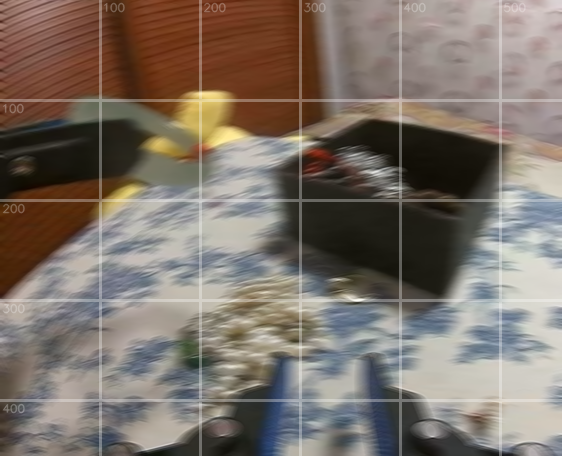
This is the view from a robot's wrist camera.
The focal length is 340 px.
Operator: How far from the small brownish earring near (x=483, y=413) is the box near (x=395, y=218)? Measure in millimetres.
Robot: 111 millimeters
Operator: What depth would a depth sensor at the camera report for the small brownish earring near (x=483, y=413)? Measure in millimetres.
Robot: 118 millimeters
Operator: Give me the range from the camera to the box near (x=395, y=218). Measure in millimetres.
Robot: 175 millimeters
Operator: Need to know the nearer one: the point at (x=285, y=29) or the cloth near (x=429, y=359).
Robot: The cloth near (x=429, y=359)
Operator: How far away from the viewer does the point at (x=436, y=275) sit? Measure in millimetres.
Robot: 174 millimeters
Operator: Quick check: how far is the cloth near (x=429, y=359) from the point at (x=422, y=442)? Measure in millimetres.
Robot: 99 millimeters
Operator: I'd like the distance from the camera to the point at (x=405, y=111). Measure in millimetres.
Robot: 1296 millimeters
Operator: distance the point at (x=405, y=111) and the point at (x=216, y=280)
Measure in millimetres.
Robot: 1306 millimeters
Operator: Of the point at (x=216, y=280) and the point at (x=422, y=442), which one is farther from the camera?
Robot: The point at (x=216, y=280)
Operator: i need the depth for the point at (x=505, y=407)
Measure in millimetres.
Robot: 117 millimeters
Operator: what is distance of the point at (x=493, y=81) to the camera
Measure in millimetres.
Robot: 1572 millimeters
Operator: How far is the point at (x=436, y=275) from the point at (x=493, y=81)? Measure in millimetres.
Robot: 2012 millimeters
